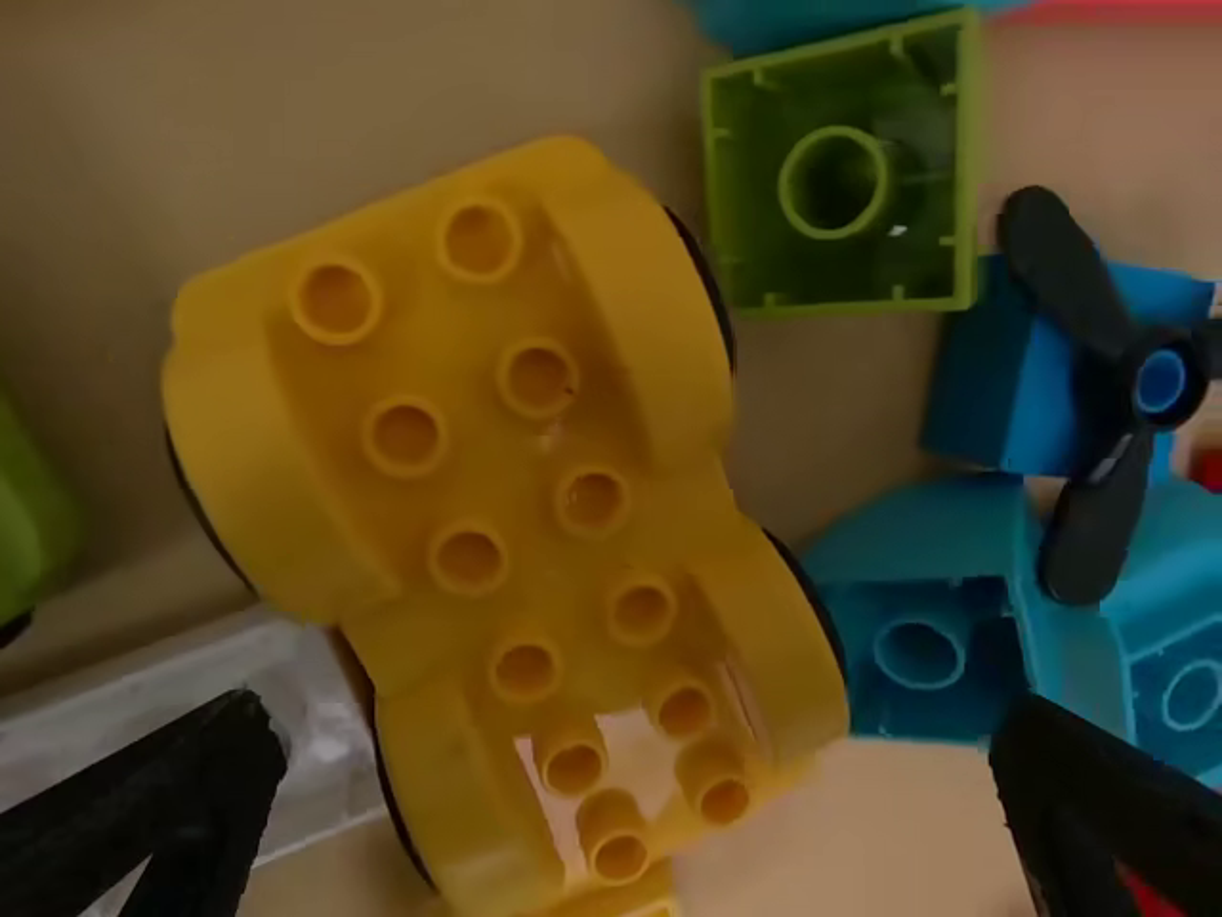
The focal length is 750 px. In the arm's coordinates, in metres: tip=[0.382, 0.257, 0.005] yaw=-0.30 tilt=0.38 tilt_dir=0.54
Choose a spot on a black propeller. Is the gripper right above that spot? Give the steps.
Black propeller: at (1093, 430)
Where the gripper would land: (631, 736)
Gap right in the image ≈ 0.072 m
Gap up in the image ≈ 0.036 m
Image right, in the arm's axes = (cos(yaw), sin(yaw)) = (cos(-0.30), sin(-0.30)) = (0.955, -0.296)
Image up, in the arm's axes = (-sin(yaw), cos(yaw)) = (0.296, 0.955)
Move = gap right · image right + gap up · image up = 0.072 · (0.955, -0.296) + 0.036 · (0.296, 0.955) = (0.079, 0.013) m
Target = tip + move = (0.382, 0.257) + (0.079, 0.013) = (0.461, 0.270) m
Distance to move = √(0.079² + 0.013²) = 0.080 m
Lined up (within 0.02 m)? 0.080 ≥ 0.02, so no
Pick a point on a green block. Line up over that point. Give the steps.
Green block: at (841, 170)
Where the gripper would land: (631, 736)
Gap right in the image ≈ 0.030 m
Gap up in the image ≈ 0.071 m
Image right, in the arm's axes = (cos(yaw), sin(yaw)) = (cos(-0.30), sin(-0.30)) = (0.955, -0.296)
Image up, in the arm's axes = (-sin(yaw), cos(yaw)) = (0.296, 0.955)
Move = gap right · image right + gap up · image up = 0.030 · (0.955, -0.296) + 0.071 · (0.296, 0.955) = (0.050, 0.059) m
Target = tip + move = (0.382, 0.257) + (0.050, 0.059) = (0.432, 0.316) m
Distance to move = √(0.050² + 0.059²) = 0.077 m
Lined up already (within 0.02 m)? 0.077 ≥ 0.02, so no
